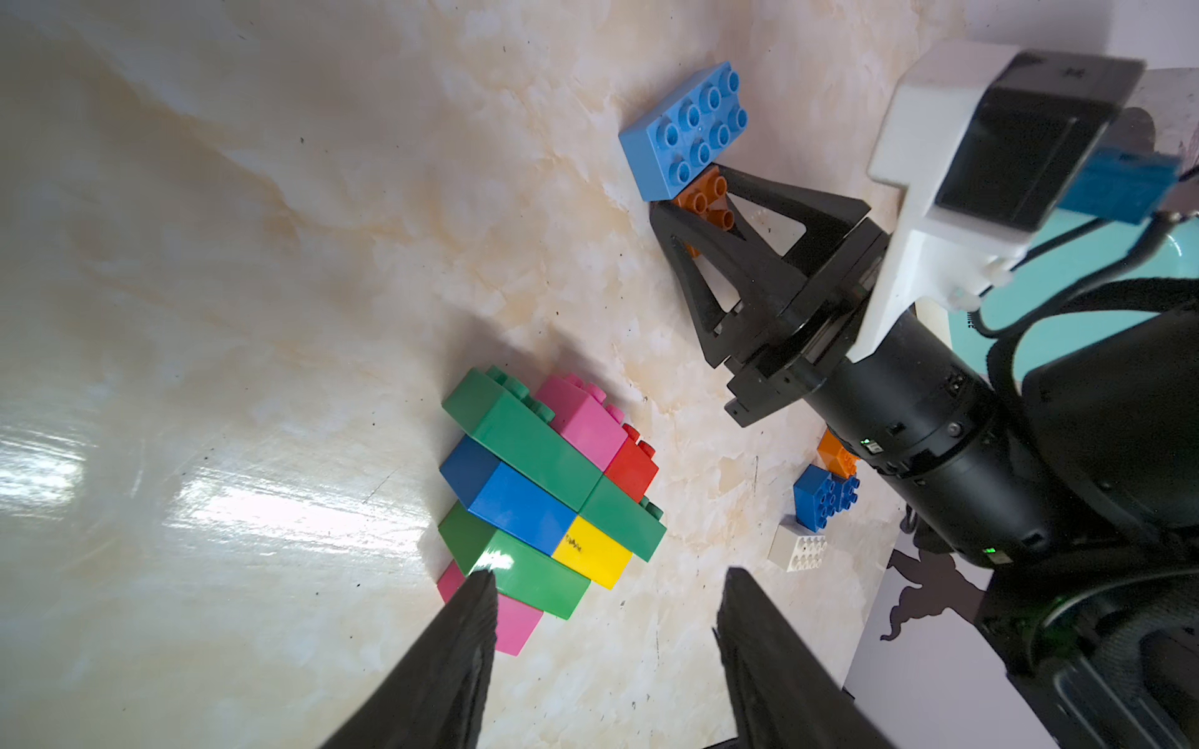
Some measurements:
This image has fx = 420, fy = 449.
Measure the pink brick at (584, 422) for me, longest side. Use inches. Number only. 1.6
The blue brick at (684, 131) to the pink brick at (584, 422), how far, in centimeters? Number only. 12.8
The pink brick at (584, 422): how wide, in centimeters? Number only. 2.4
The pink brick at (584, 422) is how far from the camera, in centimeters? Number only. 16.8
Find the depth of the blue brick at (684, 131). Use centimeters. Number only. 18.6
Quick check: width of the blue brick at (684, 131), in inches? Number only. 1.3
